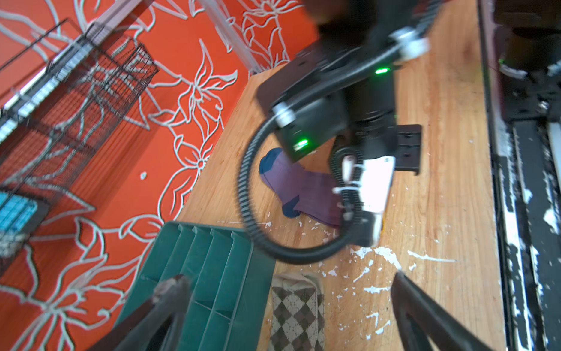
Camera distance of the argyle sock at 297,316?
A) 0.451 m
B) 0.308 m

B

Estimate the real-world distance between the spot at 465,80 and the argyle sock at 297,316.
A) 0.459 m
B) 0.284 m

A

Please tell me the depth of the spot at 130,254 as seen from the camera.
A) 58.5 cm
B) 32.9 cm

A

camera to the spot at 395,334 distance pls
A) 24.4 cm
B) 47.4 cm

A

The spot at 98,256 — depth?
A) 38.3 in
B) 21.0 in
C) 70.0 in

B

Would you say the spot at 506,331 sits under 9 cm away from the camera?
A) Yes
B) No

B

